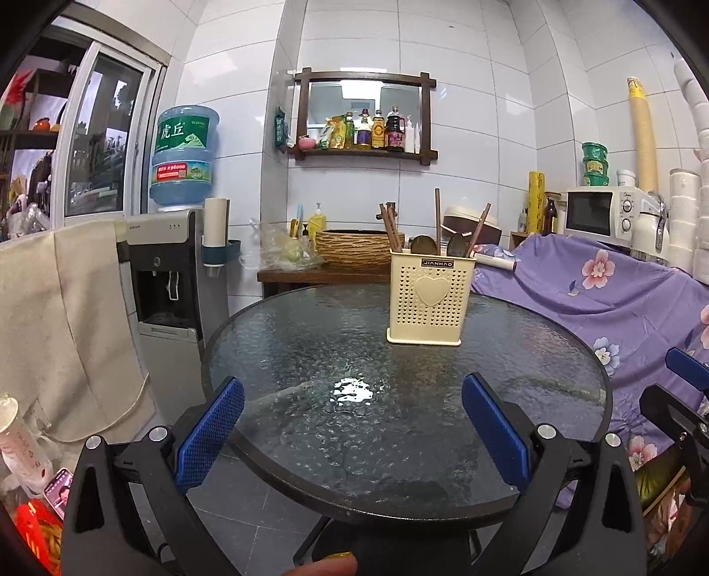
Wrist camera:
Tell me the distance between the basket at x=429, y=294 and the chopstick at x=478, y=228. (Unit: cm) About 15.2 cm.
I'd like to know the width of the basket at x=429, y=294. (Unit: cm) About 13.3 cm.
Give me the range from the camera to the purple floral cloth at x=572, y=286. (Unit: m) About 0.790 m.
